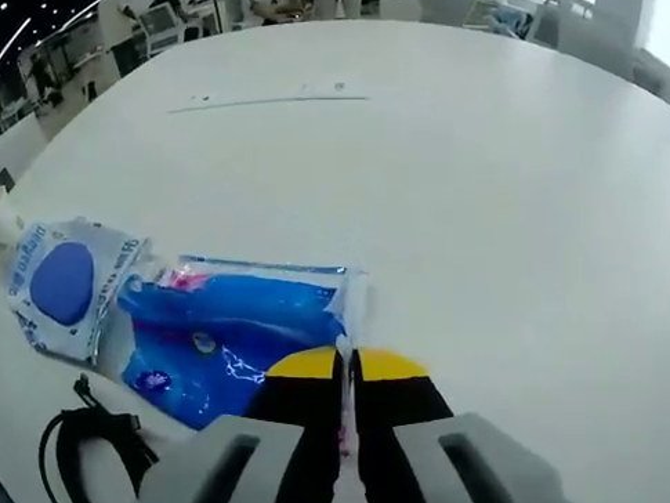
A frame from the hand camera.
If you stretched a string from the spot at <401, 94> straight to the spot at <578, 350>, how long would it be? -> Around 12.9 inches.
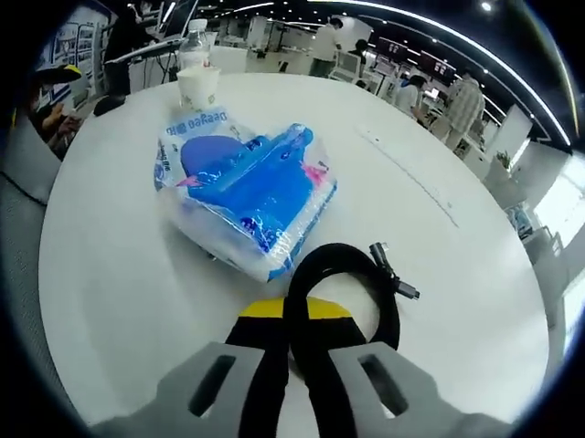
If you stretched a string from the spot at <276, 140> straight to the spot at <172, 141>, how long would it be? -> Around 5.9 inches.
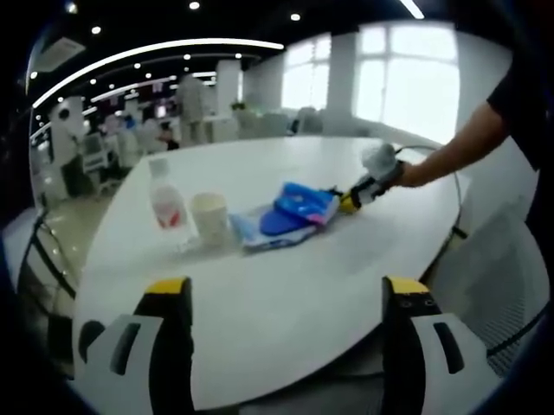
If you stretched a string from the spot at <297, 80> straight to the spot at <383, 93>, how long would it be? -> Around 89.4 inches.
